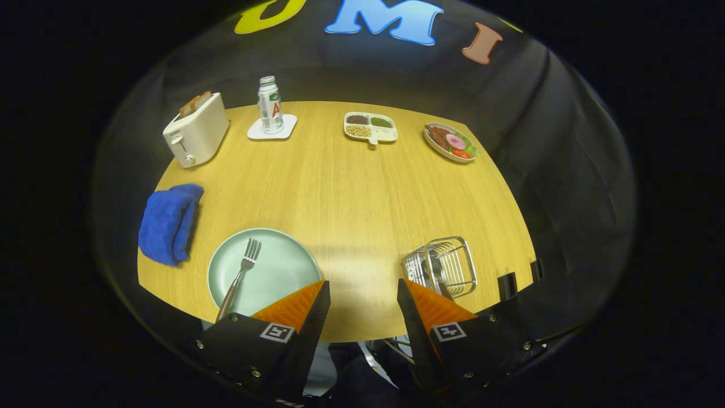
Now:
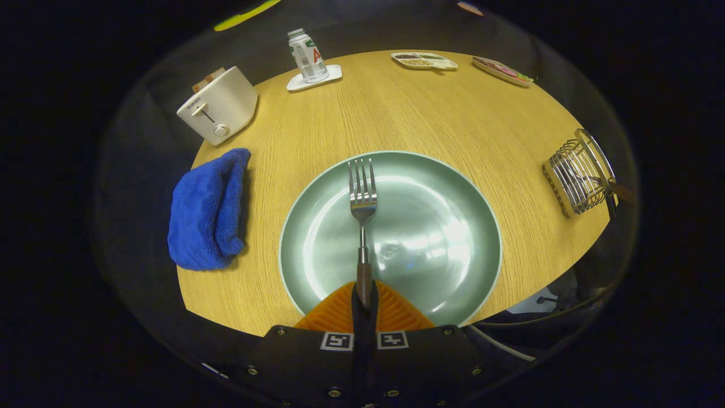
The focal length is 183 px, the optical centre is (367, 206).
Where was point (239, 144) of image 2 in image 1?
[199, 177]
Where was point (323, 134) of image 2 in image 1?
[248, 197]
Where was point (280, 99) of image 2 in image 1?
[239, 142]
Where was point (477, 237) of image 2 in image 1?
hidden
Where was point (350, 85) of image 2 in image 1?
[289, 149]
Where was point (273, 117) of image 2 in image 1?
[227, 163]
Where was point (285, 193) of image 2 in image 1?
[215, 233]
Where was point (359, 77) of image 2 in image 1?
[301, 141]
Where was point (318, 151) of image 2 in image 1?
[240, 210]
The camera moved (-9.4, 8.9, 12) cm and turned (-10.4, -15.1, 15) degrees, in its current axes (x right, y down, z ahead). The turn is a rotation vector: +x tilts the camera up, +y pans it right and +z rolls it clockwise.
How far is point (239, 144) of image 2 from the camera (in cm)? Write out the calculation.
In image 1: (199, 177)
Lens distortion: too large to triangulate
Depth by eye ≈ 25.9 cm
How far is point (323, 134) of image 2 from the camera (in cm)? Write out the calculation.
In image 1: (248, 197)
Lens distortion: too large to triangulate
Depth by eye ≈ 23.9 cm
